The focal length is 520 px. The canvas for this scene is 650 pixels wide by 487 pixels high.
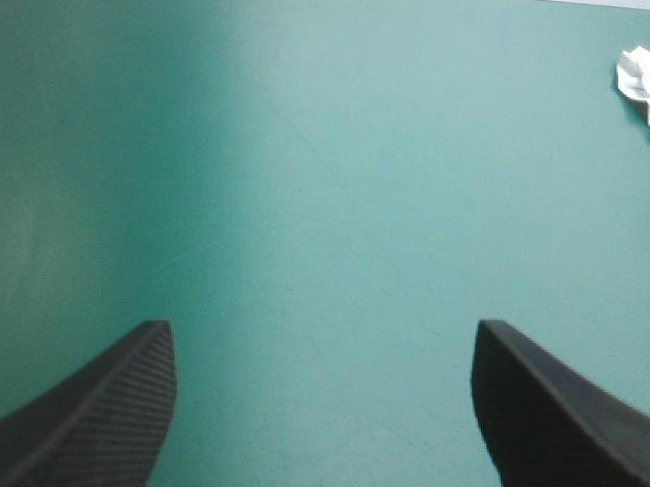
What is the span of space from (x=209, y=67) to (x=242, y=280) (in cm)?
23.7

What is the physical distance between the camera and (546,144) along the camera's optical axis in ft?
1.704

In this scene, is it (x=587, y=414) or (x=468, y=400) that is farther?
(x=468, y=400)

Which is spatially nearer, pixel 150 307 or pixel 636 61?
pixel 150 307

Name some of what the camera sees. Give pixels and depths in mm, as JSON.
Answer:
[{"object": "T-shirt", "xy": [644, 86], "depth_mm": 579}]

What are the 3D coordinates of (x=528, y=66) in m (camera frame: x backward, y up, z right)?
(-0.581, 0.199, 0.227)

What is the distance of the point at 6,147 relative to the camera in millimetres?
427

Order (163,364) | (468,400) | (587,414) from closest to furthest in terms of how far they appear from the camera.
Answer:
(587,414) < (163,364) < (468,400)

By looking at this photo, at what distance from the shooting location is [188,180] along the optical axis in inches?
17.19

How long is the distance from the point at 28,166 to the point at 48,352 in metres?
0.162

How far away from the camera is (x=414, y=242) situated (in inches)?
17.19

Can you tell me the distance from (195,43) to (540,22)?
1.345ft

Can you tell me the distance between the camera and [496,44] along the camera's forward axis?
0.591m

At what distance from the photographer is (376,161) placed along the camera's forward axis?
0.477 m

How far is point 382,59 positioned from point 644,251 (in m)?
0.312

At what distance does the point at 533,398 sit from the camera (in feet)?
0.303

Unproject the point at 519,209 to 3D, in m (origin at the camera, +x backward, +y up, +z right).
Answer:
(-0.471, 0.031, 0.174)

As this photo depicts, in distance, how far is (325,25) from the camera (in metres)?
0.566
